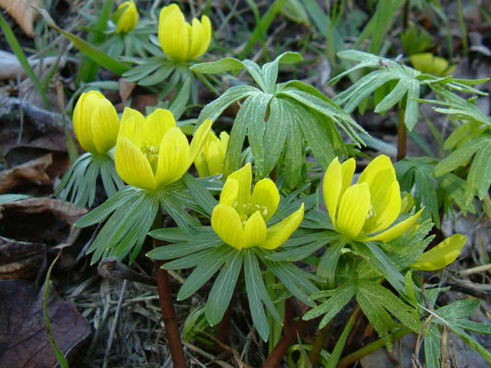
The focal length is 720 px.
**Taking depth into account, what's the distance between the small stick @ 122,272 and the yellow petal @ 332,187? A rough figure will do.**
7 centimeters

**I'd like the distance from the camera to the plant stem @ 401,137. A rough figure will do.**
28 centimeters

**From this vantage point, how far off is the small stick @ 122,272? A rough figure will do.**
22 centimeters

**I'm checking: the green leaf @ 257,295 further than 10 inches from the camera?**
no

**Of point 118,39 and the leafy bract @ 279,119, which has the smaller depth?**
the leafy bract @ 279,119

